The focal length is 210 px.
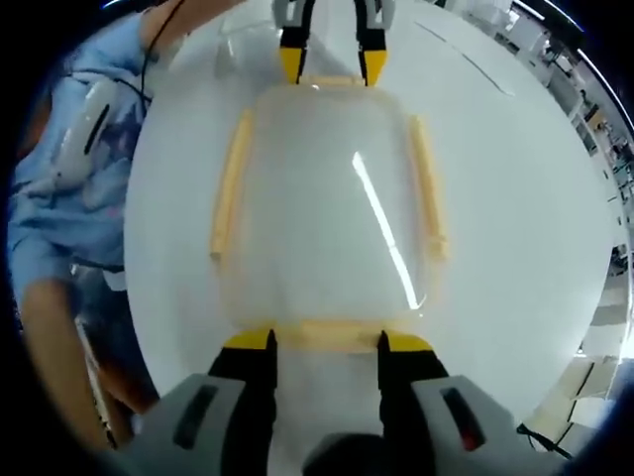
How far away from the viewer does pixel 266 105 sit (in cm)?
16.7

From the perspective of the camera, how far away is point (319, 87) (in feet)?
0.56

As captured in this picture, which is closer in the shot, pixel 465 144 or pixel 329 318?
pixel 329 318

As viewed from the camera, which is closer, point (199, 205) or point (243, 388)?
point (243, 388)

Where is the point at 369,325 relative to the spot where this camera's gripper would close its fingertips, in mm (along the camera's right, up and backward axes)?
(14, 3, 7)

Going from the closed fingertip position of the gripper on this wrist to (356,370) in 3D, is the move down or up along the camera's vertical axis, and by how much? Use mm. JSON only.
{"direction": "down", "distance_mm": 31}

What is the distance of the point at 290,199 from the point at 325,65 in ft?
0.61

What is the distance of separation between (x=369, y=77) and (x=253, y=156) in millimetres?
128

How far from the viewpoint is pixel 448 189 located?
0.15m

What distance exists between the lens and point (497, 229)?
0.14 meters

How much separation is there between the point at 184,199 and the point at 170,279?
6.8 centimetres

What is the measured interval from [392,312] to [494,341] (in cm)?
10.7

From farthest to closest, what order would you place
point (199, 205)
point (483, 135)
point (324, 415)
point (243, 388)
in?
point (483, 135) → point (199, 205) → point (324, 415) → point (243, 388)

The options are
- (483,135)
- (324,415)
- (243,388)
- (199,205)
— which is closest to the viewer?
(243,388)

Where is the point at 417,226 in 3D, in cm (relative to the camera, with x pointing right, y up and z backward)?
(6.4, 1.0, -14.0)

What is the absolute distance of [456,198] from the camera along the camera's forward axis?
0.15 meters

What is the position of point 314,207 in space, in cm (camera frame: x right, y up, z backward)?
(-1.0, 2.3, -14.3)

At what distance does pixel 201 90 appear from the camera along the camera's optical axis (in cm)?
18.1

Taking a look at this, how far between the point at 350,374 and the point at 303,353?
0.04 meters

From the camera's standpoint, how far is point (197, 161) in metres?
0.15

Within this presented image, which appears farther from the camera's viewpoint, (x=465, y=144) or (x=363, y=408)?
(x=465, y=144)

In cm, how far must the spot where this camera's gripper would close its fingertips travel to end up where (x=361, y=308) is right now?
1.5

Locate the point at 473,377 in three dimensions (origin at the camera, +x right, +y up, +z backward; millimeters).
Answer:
(120, -113, -114)

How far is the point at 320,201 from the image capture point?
0.14 metres

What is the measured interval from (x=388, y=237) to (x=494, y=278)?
0.10 metres

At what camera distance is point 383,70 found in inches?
7.26

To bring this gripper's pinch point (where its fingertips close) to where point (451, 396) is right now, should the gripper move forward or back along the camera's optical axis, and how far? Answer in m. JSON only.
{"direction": "back", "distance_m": 0.083}
